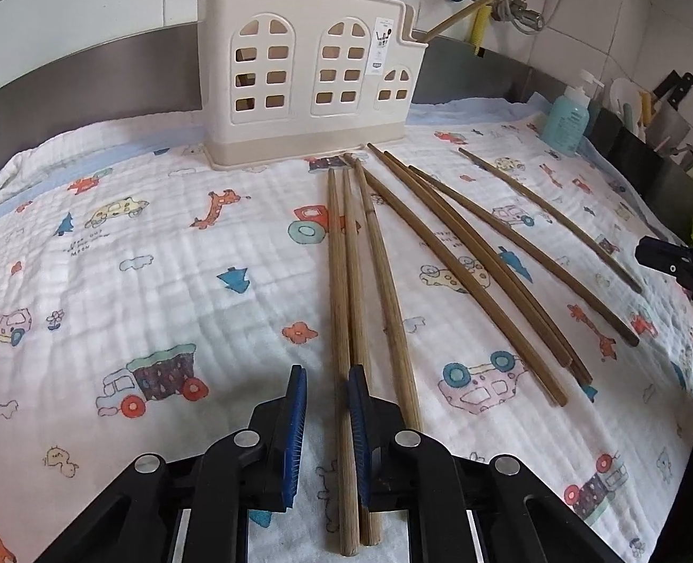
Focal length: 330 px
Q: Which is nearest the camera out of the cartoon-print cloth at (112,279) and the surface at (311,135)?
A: the cartoon-print cloth at (112,279)
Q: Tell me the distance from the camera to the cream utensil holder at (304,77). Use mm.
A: 203 millimeters
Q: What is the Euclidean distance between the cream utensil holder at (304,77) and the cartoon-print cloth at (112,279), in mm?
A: 185 millimeters
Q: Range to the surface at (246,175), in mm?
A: 227 millimeters
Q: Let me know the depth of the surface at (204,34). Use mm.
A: 157 millimeters
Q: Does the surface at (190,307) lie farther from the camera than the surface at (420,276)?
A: nope
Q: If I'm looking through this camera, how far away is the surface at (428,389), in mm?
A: 137 millimeters
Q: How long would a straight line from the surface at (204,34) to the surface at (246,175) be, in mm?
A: 113 millimeters
